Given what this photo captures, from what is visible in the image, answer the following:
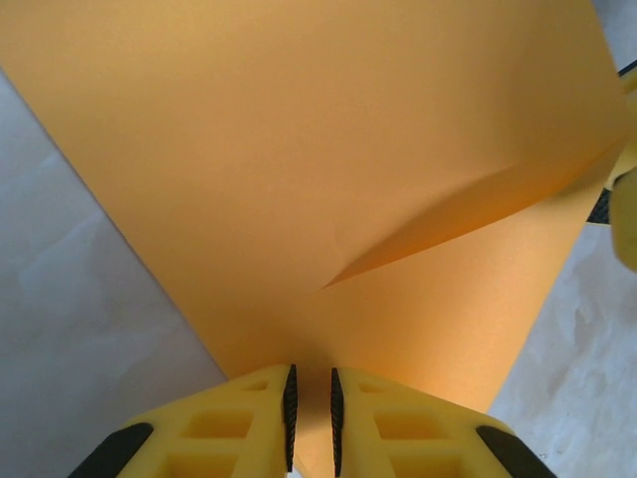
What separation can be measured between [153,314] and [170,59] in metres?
0.05

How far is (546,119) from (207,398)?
5.06 inches

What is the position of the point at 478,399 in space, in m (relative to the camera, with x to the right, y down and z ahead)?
(0.055, 0.052, 0.128)

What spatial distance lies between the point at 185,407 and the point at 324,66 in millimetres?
81

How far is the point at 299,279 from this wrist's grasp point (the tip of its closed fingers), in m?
0.03

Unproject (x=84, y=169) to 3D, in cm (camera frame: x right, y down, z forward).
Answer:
(-4.4, -1.4, 7.5)

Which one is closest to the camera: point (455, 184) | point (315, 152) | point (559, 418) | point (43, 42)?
point (43, 42)

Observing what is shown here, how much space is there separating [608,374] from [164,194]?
0.634ft

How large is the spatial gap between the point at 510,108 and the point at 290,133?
77 millimetres

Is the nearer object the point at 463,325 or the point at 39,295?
the point at 39,295

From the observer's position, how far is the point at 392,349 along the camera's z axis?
10.9 cm

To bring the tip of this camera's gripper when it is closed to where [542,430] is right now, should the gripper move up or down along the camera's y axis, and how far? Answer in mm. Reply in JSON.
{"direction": "down", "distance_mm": 39}

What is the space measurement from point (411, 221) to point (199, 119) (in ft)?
0.20

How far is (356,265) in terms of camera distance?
103mm

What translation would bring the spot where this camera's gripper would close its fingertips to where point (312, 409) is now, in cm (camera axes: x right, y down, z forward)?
(-0.1, 0.9, 0.8)

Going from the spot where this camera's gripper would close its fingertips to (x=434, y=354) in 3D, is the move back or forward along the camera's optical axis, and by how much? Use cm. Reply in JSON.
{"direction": "forward", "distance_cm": 2.1}

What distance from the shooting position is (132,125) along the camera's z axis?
0.256 ft

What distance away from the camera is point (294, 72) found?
0.300 ft

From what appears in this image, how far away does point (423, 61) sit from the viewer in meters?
0.11

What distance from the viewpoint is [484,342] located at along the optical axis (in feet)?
0.41

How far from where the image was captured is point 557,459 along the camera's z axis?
0.513 feet

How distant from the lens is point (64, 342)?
76mm

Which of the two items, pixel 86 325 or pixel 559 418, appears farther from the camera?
pixel 559 418

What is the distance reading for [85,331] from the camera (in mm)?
78

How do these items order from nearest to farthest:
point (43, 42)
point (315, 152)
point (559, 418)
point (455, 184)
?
point (43, 42) → point (315, 152) → point (455, 184) → point (559, 418)

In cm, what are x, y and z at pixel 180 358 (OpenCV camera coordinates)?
(-2.9, 2.6, 8.7)

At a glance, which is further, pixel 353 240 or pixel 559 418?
pixel 559 418
